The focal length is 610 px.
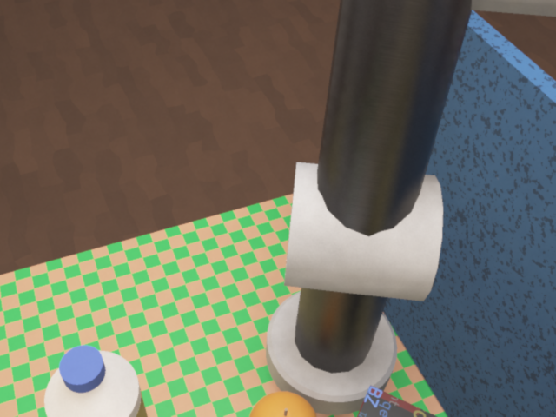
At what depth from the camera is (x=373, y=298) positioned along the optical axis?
1.534 ft

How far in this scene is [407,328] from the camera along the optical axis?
2.842ft

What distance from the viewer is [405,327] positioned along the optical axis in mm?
870

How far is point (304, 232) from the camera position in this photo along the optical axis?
41.3cm

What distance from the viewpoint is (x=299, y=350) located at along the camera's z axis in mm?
560

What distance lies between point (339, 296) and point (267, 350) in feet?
0.467

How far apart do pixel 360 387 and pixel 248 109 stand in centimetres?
139.7

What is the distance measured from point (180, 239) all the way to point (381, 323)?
0.241 metres

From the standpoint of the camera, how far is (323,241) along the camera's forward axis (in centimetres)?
41.3

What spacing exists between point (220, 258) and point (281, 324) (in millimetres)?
125

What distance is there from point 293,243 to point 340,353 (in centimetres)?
15.3

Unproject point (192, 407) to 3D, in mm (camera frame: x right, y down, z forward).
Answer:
(-78, 181, 557)

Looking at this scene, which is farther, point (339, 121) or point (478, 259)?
point (478, 259)

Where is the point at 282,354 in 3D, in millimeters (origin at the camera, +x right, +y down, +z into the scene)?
(4, 132, 560)

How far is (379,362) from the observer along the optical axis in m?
0.560

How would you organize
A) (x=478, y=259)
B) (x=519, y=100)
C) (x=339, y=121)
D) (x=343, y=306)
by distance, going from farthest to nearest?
1. (x=478, y=259)
2. (x=519, y=100)
3. (x=343, y=306)
4. (x=339, y=121)

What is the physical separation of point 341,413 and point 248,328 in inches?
4.85

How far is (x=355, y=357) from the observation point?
53.6 cm

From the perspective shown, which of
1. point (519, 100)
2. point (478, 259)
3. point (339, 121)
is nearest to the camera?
point (339, 121)

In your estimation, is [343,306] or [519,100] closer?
[343,306]

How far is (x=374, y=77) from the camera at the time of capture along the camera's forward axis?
1.107 ft

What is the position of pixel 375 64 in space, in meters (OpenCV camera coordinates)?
(0.052, -0.077, 0.333)

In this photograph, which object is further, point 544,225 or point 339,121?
point 544,225
